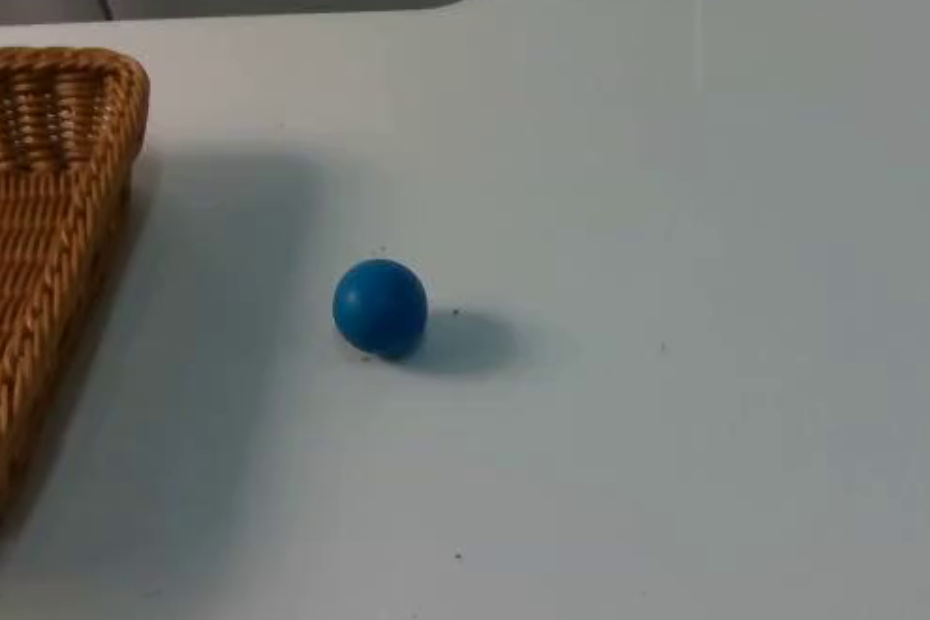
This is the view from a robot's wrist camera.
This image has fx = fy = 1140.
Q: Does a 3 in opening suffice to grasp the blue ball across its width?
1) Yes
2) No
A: 1) Yes
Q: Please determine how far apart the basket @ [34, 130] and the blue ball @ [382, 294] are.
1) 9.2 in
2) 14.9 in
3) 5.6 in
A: 1) 9.2 in
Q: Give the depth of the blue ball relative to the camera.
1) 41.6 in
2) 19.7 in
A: 2) 19.7 in
